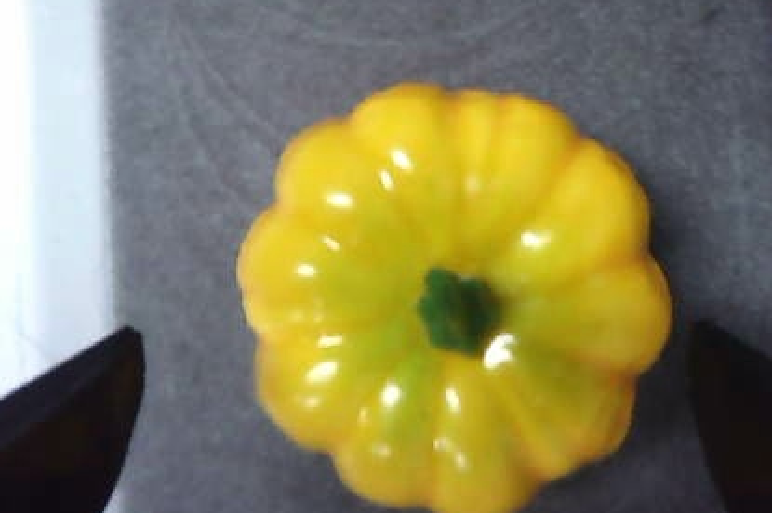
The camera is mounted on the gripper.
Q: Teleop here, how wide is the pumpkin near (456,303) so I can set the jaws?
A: 7.2 cm
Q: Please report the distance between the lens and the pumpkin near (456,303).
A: 13.7 cm
